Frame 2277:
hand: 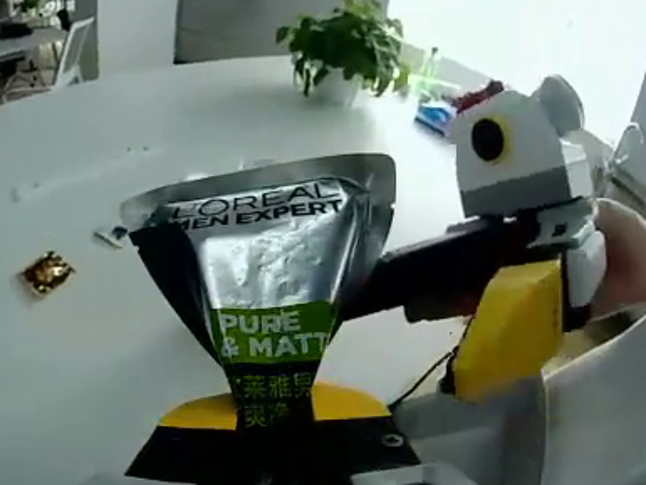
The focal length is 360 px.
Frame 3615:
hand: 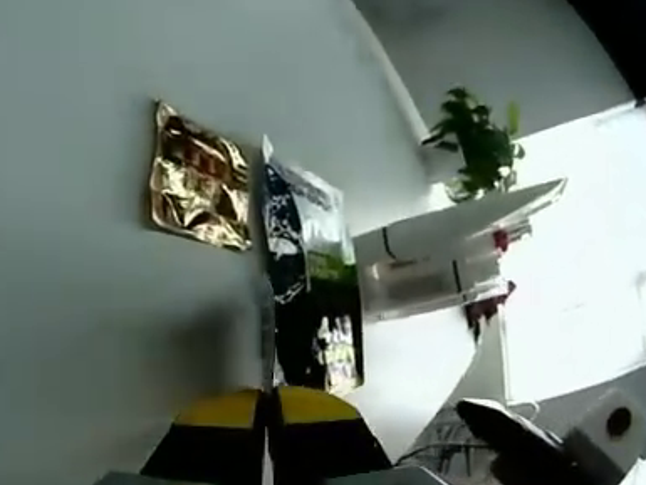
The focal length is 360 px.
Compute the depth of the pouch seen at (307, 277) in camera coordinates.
21.6 centimetres

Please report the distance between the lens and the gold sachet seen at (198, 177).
15.6 centimetres

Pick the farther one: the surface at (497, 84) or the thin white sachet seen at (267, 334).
The surface at (497, 84)

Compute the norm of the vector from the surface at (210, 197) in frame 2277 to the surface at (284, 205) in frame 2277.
2.7 centimetres

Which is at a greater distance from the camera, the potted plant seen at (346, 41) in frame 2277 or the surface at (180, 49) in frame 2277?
The surface at (180, 49) in frame 2277

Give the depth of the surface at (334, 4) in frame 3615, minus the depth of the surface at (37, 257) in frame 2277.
30.8 centimetres

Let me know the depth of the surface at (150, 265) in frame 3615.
12.2 centimetres

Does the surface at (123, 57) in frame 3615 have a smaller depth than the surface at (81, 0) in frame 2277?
Yes

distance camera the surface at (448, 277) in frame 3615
26.7 centimetres

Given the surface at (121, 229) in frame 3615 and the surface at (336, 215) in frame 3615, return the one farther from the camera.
The surface at (336, 215) in frame 3615

